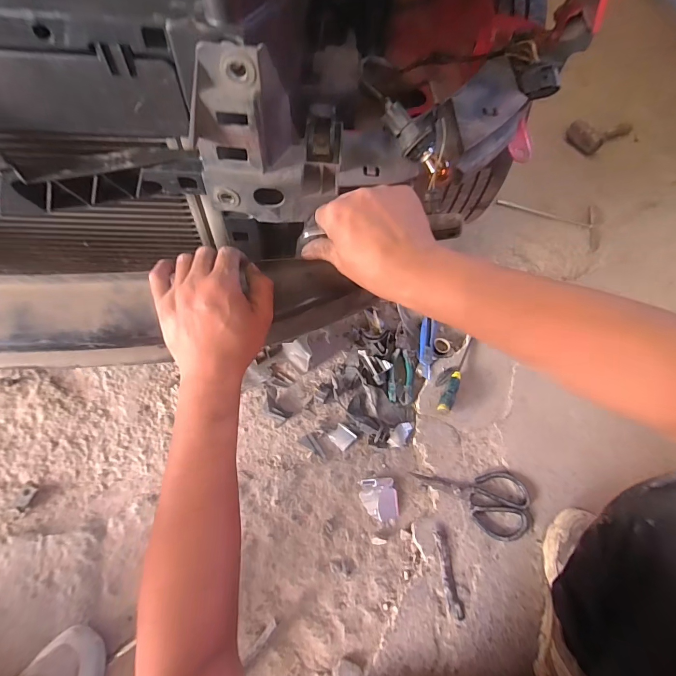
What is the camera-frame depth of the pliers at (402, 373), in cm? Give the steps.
Opposite edges: (402, 349), (399, 403)
Real size across the line of sight ≈ 12.2 cm
Size in pixels = √((402 - 399)² + (403 - 349)²) = 54 px
Focal length ≈ 380 px
Distance = focal length × real size / size in pixels = 380 × 12.2 / 54 = 85.9 cm
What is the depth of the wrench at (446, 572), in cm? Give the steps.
Opposite edges: (436, 523), (458, 621)
Real size across the line of sight ≈ 17.7 cm
Size in pixels = √((458 - 436)² + (621 - 523)²) = 100 px
Distance = focal length × real size / size in pixels = 380 × 17.7 / 100 = 67.3 cm
